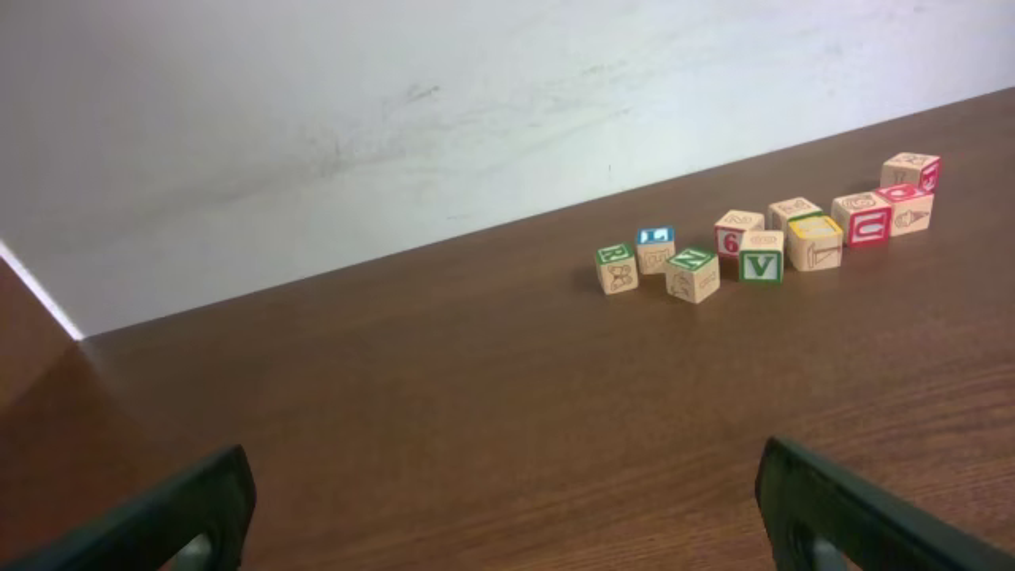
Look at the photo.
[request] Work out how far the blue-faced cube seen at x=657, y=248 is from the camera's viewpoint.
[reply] 43.7 cm
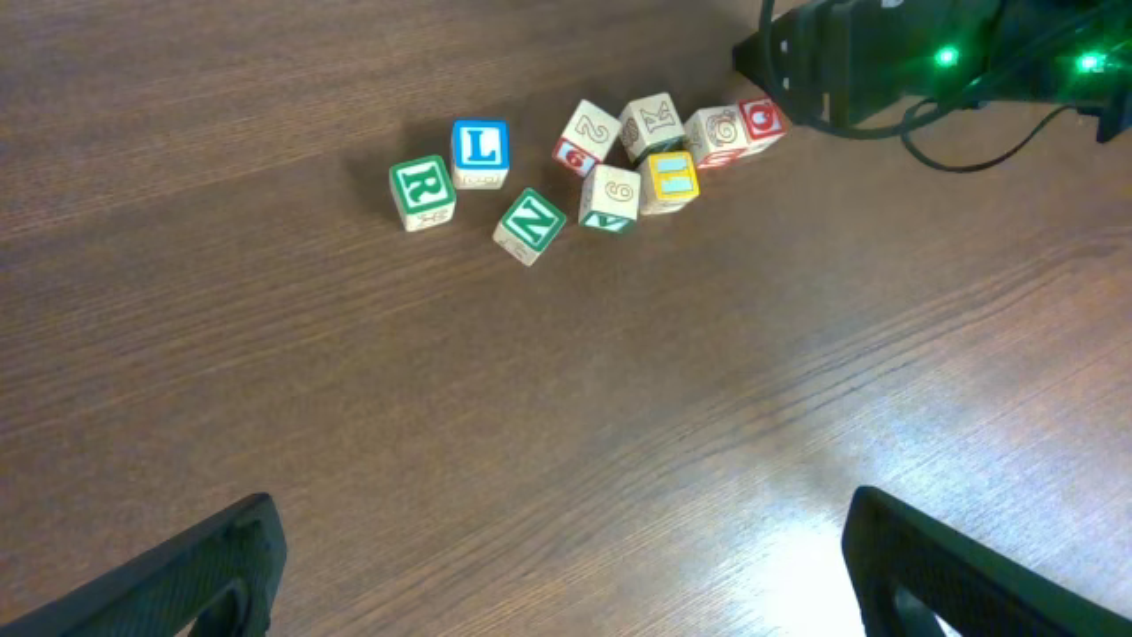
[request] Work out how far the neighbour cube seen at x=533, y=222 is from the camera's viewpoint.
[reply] 33.4 cm
